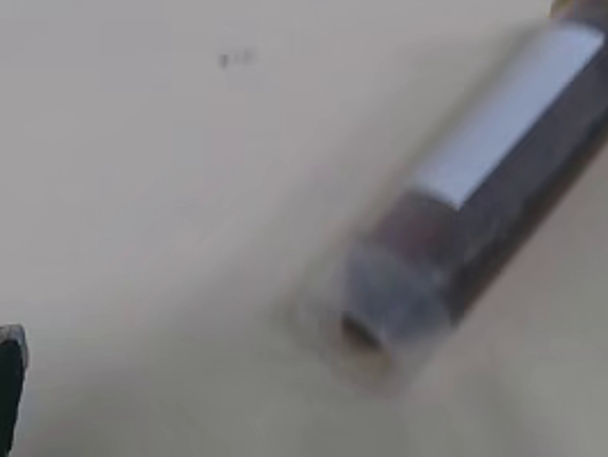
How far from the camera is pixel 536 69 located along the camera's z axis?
198 mm

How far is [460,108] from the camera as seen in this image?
227 mm

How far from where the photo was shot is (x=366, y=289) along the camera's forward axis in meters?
0.179

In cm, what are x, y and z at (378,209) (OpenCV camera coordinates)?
(1.7, -0.4, 20.9)

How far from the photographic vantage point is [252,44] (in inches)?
10.21

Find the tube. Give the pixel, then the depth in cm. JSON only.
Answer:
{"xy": [499, 170], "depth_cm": 18.2}

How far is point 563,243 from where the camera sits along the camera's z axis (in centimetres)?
19.5

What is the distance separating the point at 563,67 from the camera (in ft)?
0.645

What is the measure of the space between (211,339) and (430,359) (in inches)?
1.77

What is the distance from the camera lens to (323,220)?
0.684 feet

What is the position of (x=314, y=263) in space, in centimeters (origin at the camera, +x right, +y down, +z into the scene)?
(0.2, 0.8, 20.0)

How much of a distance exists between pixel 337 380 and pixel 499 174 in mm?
51

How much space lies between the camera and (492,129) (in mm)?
188
